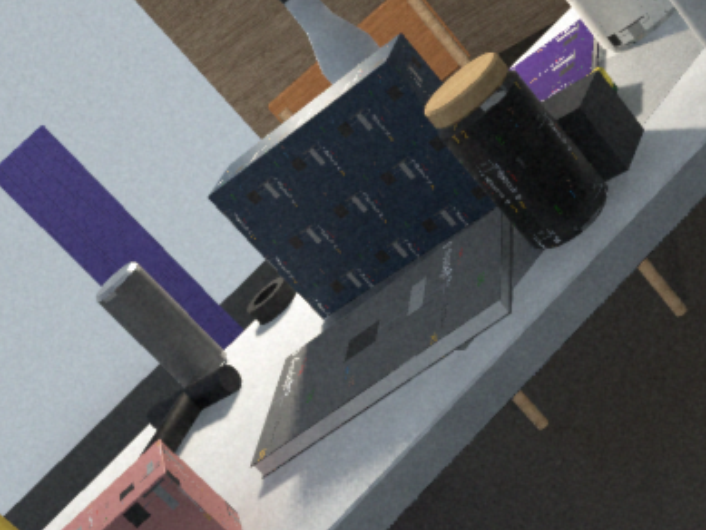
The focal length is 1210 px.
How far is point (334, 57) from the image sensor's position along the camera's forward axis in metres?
1.184

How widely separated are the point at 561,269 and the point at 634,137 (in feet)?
0.447

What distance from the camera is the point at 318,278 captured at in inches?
41.80

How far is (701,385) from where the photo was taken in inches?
89.55

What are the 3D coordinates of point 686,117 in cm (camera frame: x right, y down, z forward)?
(23.6, -10.5, 85.2)

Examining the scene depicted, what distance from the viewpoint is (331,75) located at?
1196 mm

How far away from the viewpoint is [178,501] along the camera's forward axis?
0.789 meters

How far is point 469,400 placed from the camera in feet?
2.517

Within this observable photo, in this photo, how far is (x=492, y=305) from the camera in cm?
80.5

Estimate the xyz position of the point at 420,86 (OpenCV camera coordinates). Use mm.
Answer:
(54, -143, 970)

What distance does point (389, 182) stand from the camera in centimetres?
99.7

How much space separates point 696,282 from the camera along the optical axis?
8.511ft

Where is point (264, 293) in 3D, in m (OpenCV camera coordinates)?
(-0.090, 0.029, 1.230)
